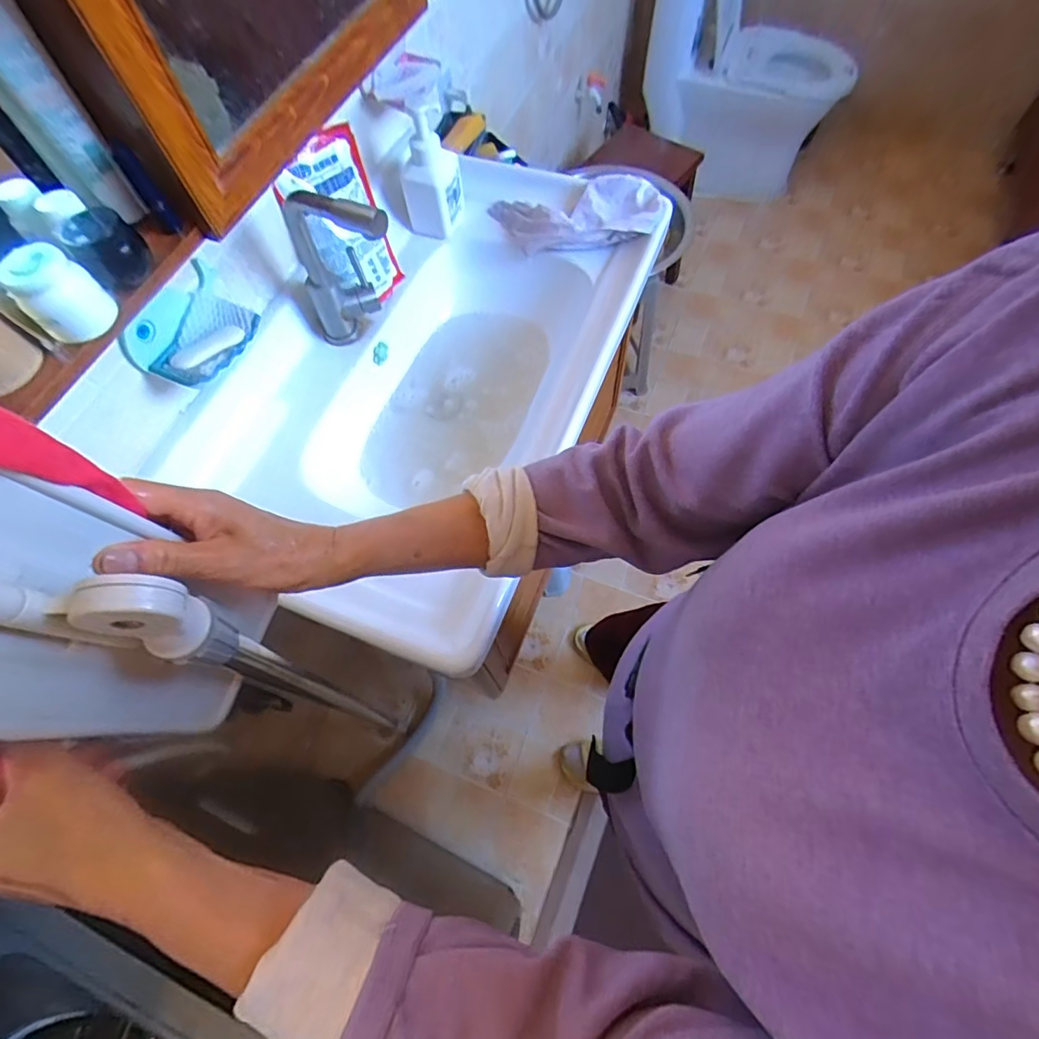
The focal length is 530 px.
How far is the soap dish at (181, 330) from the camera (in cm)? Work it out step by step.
Endpoints: (209, 269), (125, 356)
Actual span ≈ 14.2 cm
Span in the image = sqrt((209 - 125)^2 + (356 - 269)^2) = 121 px
Depth = focal length * actual span / span in the image = 530 * 14.2 / 121 = 62.2 cm
